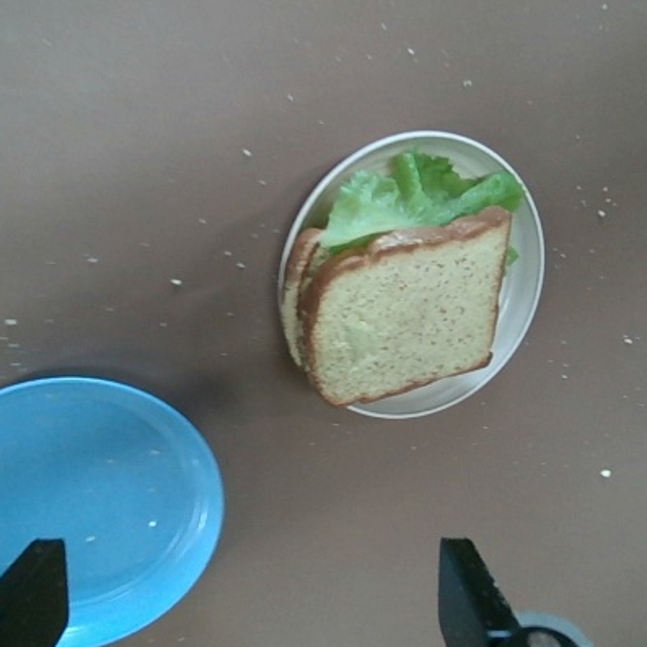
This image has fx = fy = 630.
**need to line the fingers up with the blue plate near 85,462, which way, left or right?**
left

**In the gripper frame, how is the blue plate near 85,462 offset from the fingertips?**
left 12.6 cm, then down 5.5 cm, then forward 23.9 cm

